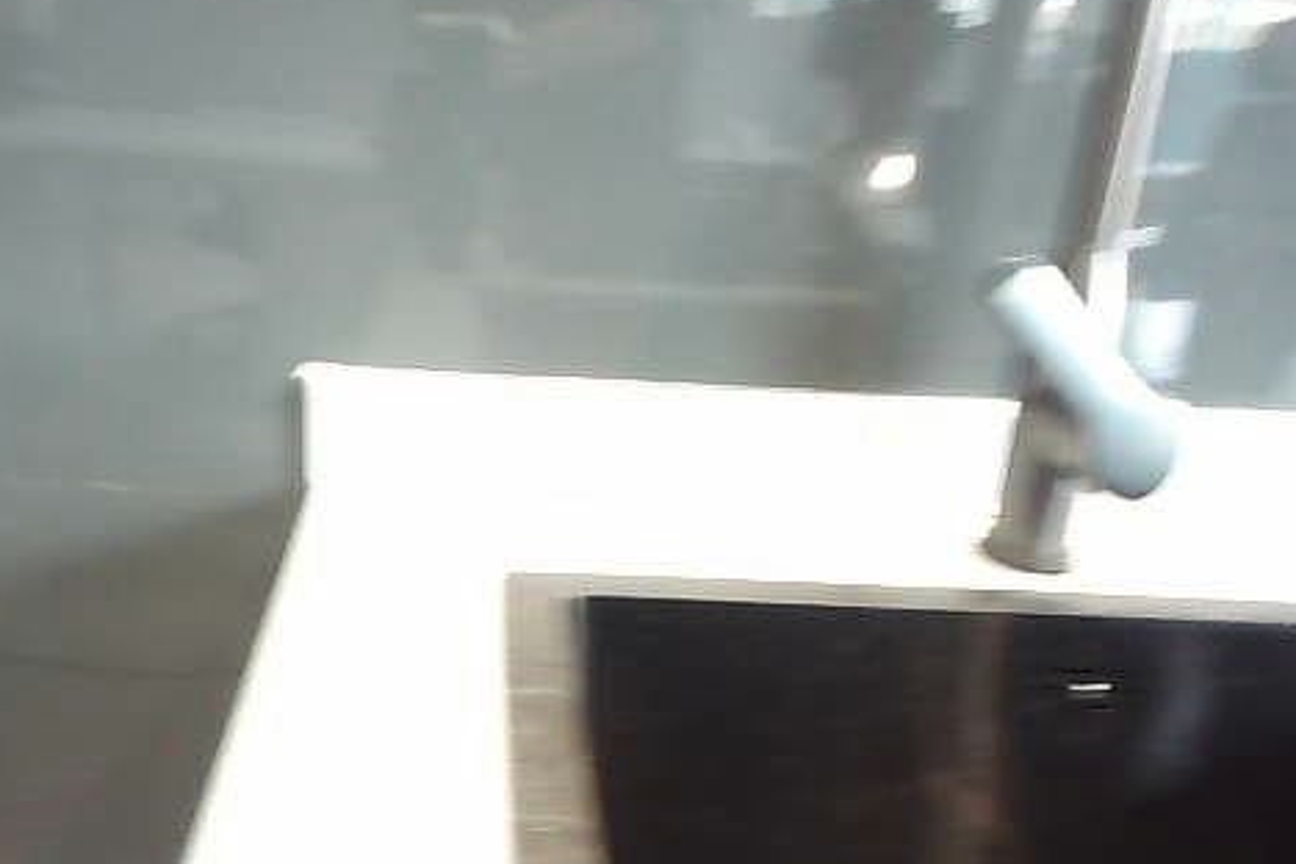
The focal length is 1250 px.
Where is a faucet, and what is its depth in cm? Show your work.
Position in the image: (1092, 427)
Opposite edges: (1019, 416), (1174, 418)
Apparent span = √((1174 - 1019)² + (418 - 416)²) = 155 px
Physical span ≈ 6.6 cm
Depth = focal length · physical span / apparent span = 1250 · 6.6 / 155 = 53.2 cm
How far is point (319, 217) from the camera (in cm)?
59.0
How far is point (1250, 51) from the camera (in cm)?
58.3
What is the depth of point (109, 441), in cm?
62.5
